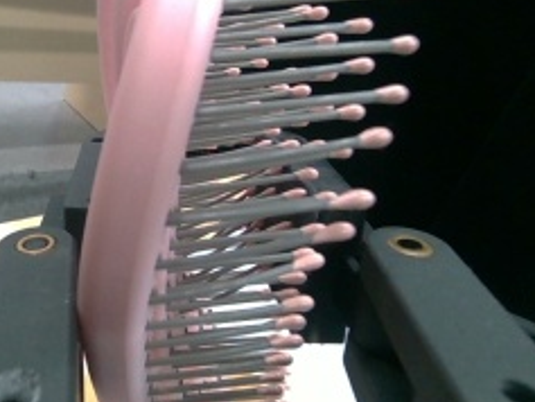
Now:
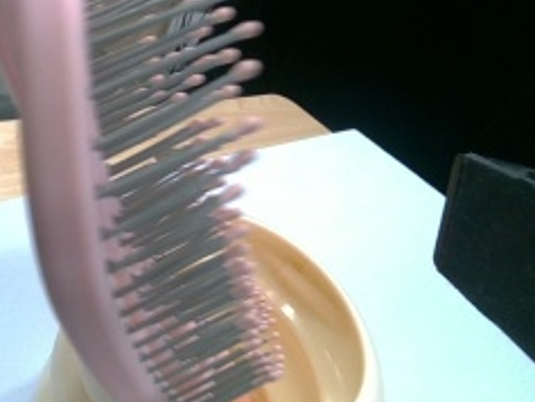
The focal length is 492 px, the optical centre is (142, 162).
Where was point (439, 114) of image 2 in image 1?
[413, 171]
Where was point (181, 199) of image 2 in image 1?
moved
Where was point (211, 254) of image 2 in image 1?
moved
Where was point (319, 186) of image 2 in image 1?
hidden
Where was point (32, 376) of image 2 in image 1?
out of view
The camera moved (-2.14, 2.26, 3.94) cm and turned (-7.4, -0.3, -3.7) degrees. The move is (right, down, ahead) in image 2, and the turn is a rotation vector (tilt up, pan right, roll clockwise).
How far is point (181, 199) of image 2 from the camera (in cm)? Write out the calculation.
Match in image 1: it moved, so can't triangulate
Depth by eye ≈ 7.6 cm
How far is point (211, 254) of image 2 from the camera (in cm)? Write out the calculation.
Match in image 1: it moved, so can't triangulate
Depth by eye ≈ 8.0 cm
